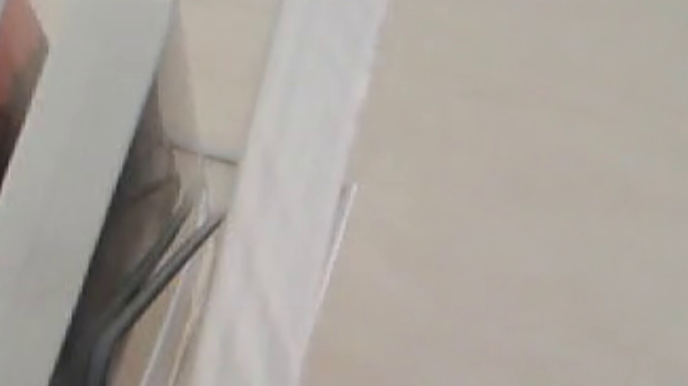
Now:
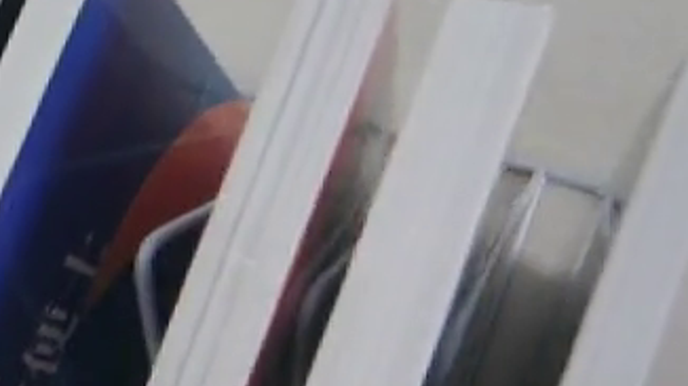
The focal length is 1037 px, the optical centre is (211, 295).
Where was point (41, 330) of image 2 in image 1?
out of view
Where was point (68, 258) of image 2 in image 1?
out of view
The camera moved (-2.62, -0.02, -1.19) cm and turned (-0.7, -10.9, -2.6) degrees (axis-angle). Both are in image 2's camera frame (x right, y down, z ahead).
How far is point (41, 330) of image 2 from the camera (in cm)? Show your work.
Same point in image 1: out of view, so can't triangulate
Depth: about 22.5 cm
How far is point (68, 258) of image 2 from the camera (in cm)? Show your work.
Same point in image 1: out of view, so can't triangulate
Depth: about 22.6 cm
